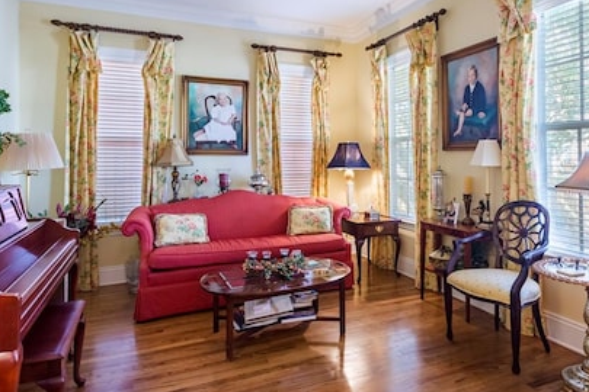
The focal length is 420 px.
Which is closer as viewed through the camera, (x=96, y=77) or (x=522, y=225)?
(x=522, y=225)

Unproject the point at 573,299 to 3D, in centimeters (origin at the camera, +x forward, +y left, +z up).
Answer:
(281, -195, -73)

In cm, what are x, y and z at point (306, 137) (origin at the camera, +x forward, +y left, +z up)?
(544, -17, 77)

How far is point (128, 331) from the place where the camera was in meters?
3.58

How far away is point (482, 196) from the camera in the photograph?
11.8 feet

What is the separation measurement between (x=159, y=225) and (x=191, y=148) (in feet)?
3.79

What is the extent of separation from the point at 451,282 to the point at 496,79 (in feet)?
5.67

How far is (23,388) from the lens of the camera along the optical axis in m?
2.85

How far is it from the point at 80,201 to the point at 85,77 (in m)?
1.26

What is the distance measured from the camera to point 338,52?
5.47 m

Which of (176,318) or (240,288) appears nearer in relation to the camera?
(240,288)

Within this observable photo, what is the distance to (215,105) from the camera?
502cm

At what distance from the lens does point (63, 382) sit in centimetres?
198

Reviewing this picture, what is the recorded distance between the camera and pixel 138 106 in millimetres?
4824

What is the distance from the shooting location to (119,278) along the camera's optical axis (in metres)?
4.91

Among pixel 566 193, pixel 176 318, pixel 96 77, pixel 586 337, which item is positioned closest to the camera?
pixel 586 337

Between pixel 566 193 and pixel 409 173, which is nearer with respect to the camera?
pixel 566 193

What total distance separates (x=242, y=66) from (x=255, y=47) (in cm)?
28

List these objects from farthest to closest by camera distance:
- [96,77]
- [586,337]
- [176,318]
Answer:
[96,77] > [176,318] > [586,337]

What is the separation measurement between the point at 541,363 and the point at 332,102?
152 inches

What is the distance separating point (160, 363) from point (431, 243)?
2.57 m

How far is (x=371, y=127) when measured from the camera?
531 centimetres

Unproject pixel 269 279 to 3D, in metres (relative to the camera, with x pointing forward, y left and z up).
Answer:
(3.21, 0.16, -0.60)
